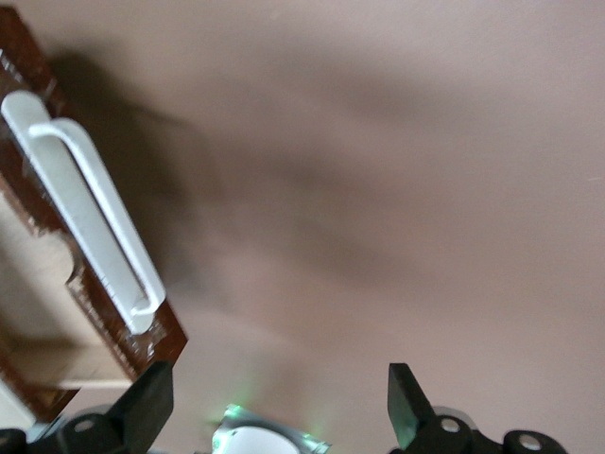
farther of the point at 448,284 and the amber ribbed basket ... not in the image
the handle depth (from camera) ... 305 millimetres
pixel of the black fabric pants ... no black fabric pants in view
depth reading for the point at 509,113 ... 325 millimetres
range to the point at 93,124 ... 422 millimetres
